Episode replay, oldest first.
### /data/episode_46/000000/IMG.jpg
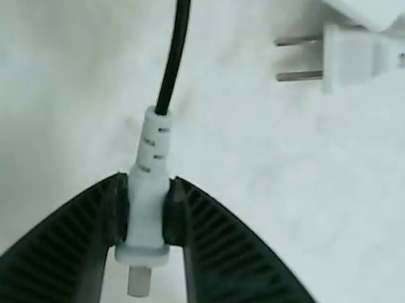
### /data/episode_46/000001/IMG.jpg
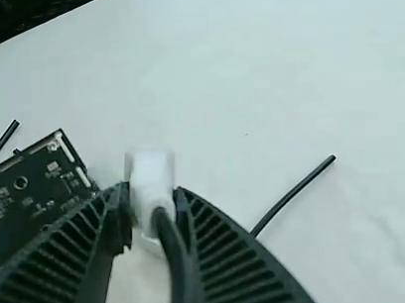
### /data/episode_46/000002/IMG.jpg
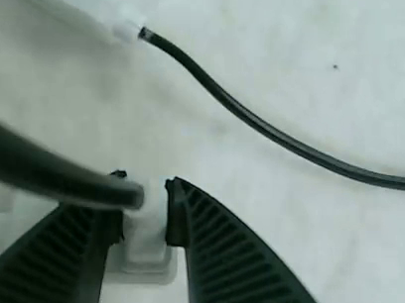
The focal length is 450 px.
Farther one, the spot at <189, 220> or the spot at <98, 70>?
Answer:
the spot at <98, 70>
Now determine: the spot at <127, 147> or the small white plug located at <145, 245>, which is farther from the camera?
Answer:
the spot at <127, 147>
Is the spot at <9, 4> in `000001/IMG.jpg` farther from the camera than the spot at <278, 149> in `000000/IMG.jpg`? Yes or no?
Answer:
yes
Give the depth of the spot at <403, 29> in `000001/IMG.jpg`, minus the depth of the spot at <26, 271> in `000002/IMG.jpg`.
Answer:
21.1 centimetres
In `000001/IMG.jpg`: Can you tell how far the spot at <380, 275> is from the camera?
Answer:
about 22.3 centimetres
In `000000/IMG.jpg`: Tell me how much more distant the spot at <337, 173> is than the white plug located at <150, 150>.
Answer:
about 5.6 centimetres
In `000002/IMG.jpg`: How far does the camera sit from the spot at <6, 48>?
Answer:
about 14.2 centimetres
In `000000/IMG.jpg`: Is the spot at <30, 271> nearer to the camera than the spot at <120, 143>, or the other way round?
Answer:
the spot at <30, 271>
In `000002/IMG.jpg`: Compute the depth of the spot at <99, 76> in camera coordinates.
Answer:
about 14.4 centimetres
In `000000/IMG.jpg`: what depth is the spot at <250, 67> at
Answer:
about 15.9 centimetres
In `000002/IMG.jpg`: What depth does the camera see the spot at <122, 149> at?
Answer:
about 14.6 centimetres
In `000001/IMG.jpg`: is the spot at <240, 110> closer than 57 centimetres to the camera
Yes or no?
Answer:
yes
